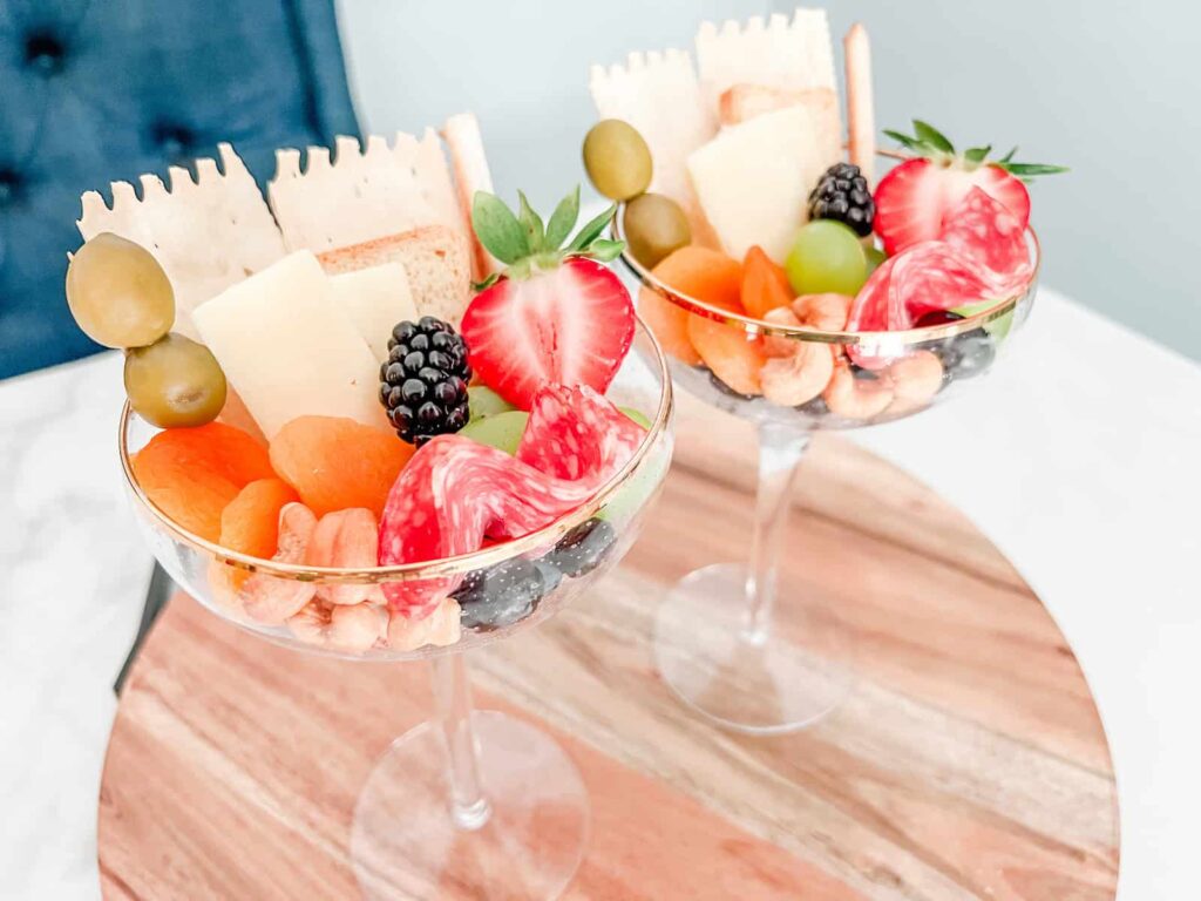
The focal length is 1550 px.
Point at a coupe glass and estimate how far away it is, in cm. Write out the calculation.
Location: (744, 605)
Endpoints: (711, 717), (1029, 231)
Size in the image = sqrt((1029 - 711)^2 + (717 - 231)^2) = 581 px
True size ≈ 15.3 cm
Depth = focal length * true size / size in the image = 1550 * 15.3 / 581 = 40.8 cm
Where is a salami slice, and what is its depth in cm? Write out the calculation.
Location: (500, 487)
Endpoints: (380, 561), (619, 412)
Size in the image = sqrt((619 - 380)^2 + (561 - 412)^2) = 282 px
True size ≈ 5.0 cm
Depth = focal length * true size / size in the image = 1550 * 5.0 / 282 = 27.5 cm
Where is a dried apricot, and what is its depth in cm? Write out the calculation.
Location: (339, 462)
Endpoints: (270, 451), (399, 472)
Size in the image = sqrt((399 - 270)^2 + (472 - 451)^2) = 131 px
True size ≈ 2.4 cm
Depth = focal length * true size / size in the image = 1550 * 2.4 / 131 = 28.4 cm
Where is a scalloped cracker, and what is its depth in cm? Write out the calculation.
Location: (192, 229)
Endpoints: (82, 204), (282, 245)
Size in the image = sqrt((282 - 82)^2 + (245 - 204)^2) = 204 px
True size ≈ 4.3 cm
Depth = focal length * true size / size in the image = 1550 * 4.3 / 204 = 32.7 cm
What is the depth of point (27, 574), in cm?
43.9
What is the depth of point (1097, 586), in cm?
43.5
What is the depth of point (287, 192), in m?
0.33
